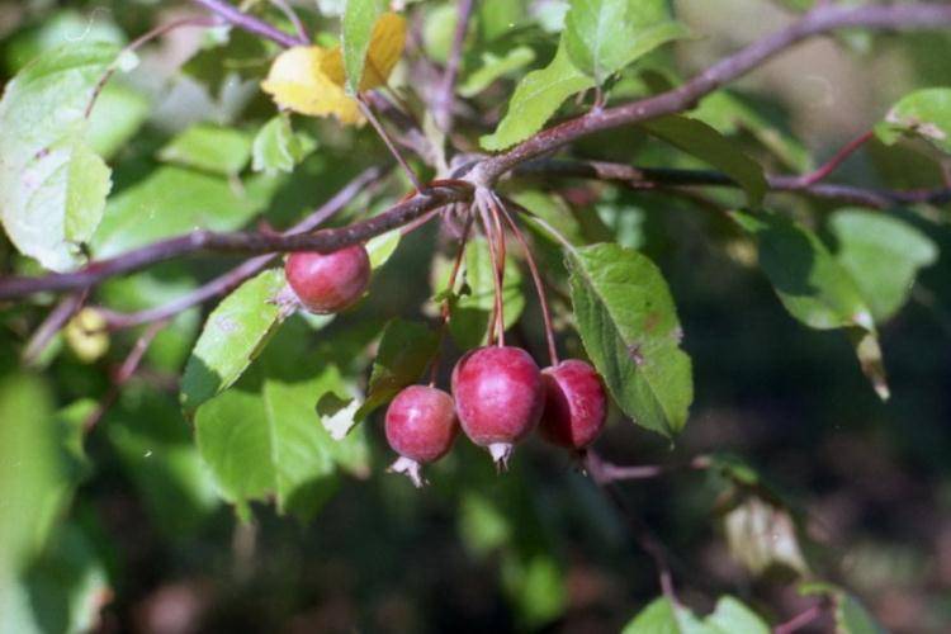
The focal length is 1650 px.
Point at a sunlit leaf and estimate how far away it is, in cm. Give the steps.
Location: (632, 335)
Endpoints: (594, 246), (675, 434)
Apparent size = √((675 − 594)² + (434 − 246)²) = 205 px
Actual size ≈ 5.4 cm
Depth = focal length × actual size / apparent size = 1650 × 5.4 / 205 = 43.5 cm
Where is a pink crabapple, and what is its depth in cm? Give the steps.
Location: (497, 397)
Endpoints: (495, 346), (501, 465)
Apparent size = √((501 − 495)² + (465 − 346)²) = 119 px
Actual size ≈ 2.9 cm
Depth = focal length × actual size / apparent size = 1650 × 2.9 / 119 = 40.2 cm
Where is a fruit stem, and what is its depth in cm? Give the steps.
Location: (449, 297)
Endpoints: (430, 386), (471, 208)
Apparent size = √((471 − 430)² + (386 − 208)²) = 183 px
Actual size ≈ 4.8 cm
Depth = focal length × actual size / apparent size = 1650 × 4.8 / 183 = 43.3 cm
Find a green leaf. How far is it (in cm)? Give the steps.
Location: (277, 433)
Endpoints: (279, 511), (292, 321)
Apparent size = √((292 − 279)² + (511 − 321)²) = 190 px
Actual size ≈ 6.1 cm
Depth = focal length × actual size / apparent size = 1650 × 6.1 / 190 = 53.0 cm
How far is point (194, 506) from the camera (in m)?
0.599
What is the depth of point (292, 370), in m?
0.542
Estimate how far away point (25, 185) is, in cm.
47.3
